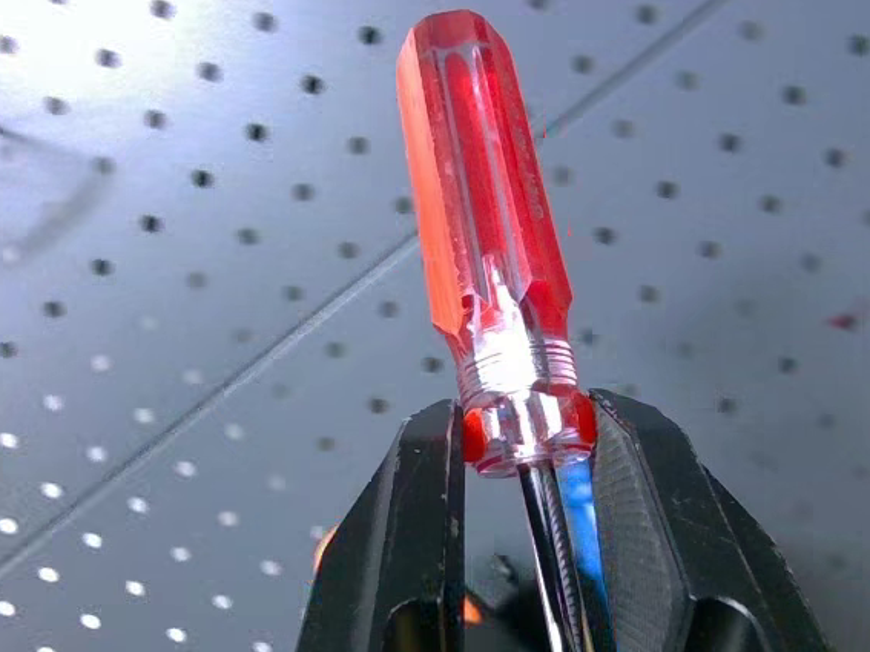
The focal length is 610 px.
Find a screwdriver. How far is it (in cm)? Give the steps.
Pixel: (494, 267)
Endpoints: (458, 384), (573, 357)
Span in the image = √((573 − 458)² + (384 − 357)²) = 118 px
Real span ≈ 2.0 cm
Depth = focal length × real span ÷ span in the image = 610 × 2.0 ÷ 118 = 10.3 cm
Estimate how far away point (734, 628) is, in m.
0.06
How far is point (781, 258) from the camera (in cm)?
22.4
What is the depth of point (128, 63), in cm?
22.6
